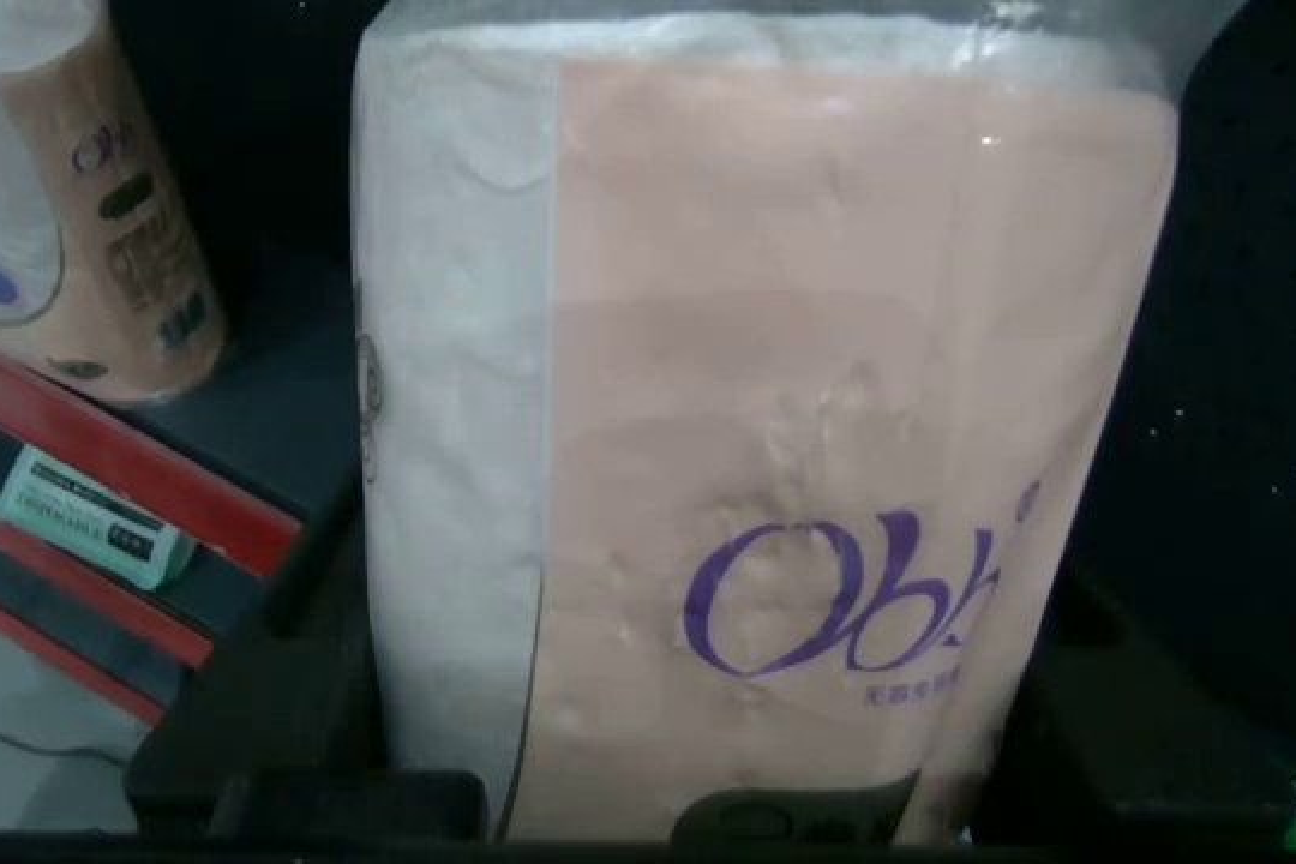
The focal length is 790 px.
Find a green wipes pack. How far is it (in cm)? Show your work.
Position in the image: (56, 502)
Opposite edges: (9, 480), (182, 567)
Size in the image = sqrt((182 - 9)**2 + (567 - 480)**2) = 194 px
Actual size ~ 17.5 cm
Depth = focal length * actual size / size in the image = 790 * 17.5 / 194 = 71.3 cm
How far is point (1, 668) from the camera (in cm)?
110.1
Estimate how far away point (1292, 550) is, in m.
0.451
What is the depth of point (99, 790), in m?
1.046
